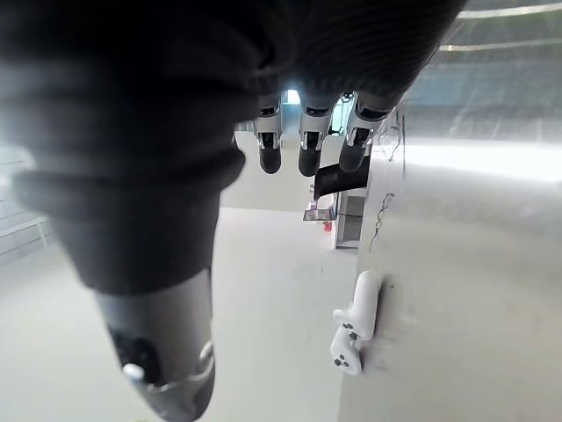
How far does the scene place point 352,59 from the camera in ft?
0.219

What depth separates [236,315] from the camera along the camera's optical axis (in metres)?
1.051

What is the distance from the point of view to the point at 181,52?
0.138 ft

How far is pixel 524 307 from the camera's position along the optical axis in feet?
0.513

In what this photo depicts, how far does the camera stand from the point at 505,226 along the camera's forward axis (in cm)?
18.2

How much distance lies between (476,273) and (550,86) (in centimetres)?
14.0

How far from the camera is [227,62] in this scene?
0.047 metres

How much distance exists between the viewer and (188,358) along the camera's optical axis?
0.230 ft

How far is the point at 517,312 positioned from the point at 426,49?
177mm

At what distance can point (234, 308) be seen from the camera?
1087 millimetres

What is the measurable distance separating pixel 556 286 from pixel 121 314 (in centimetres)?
20.2

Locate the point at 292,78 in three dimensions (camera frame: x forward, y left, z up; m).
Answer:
(0.072, -0.005, 0.039)

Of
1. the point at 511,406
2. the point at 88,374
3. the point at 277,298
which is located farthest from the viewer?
the point at 277,298

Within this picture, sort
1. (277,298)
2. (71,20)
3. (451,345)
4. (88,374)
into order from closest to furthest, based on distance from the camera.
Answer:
1. (71,20)
2. (451,345)
3. (88,374)
4. (277,298)

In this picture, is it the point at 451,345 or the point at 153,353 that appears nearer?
the point at 153,353

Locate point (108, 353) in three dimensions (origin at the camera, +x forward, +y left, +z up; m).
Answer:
(0.900, 0.564, -0.452)

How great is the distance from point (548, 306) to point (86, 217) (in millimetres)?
211

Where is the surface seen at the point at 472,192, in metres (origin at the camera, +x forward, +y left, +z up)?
(0.224, -0.168, 0.025)

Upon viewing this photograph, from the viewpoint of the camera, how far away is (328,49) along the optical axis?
0.064 m

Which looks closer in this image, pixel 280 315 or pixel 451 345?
pixel 451 345

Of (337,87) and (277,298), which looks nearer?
(337,87)
